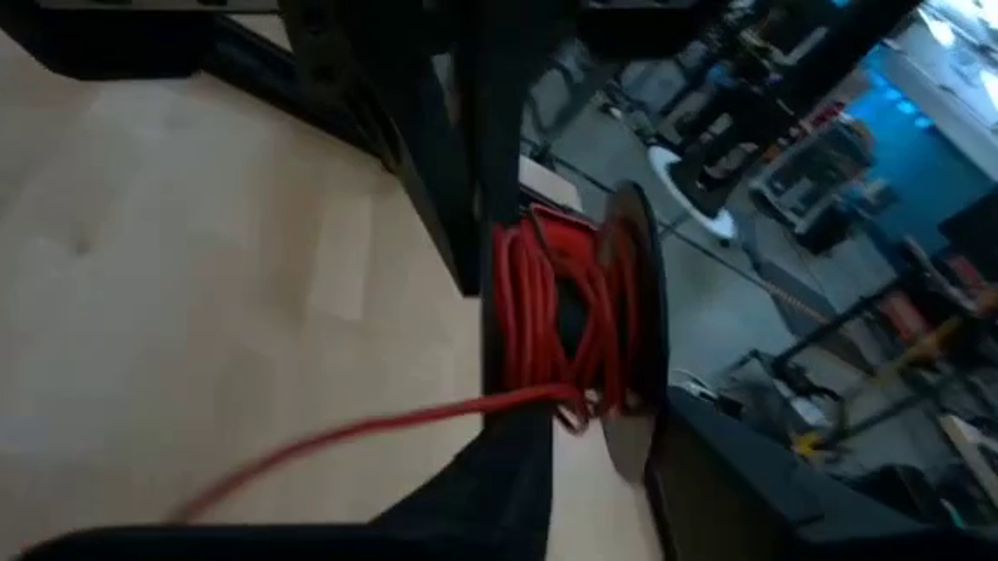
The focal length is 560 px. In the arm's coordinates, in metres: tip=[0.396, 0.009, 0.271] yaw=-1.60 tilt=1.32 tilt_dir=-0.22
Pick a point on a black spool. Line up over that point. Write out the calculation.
Black spool: at (626, 321)
Where the gripper would land: (606, 410)
Error right in the image ≈ -0.004 m
Error up in the image ≈ 0.013 m
Image right, in the arm's axes = (cos(yaw), sin(yaw)) = (cos(-1.60), sin(-1.60)) = (-0.029, -1.000)
Image up, in the arm's axes = (-sin(yaw), cos(yaw)) = (1.000, -0.029)
Move = error right · image right + error up · image up = -0.004 · (-0.029, -1.000) + 0.013 · (1.000, -0.029) = (0.013, 0.004) m
Goal = tip + move = (0.396, 0.009) + (0.013, 0.004) = (0.409, 0.013) m
Length of the move = √(0.013² + 0.004²) = 0.014 m
Lined up before the move (within 0.02 m)? 0.014 < 0.02, so yes
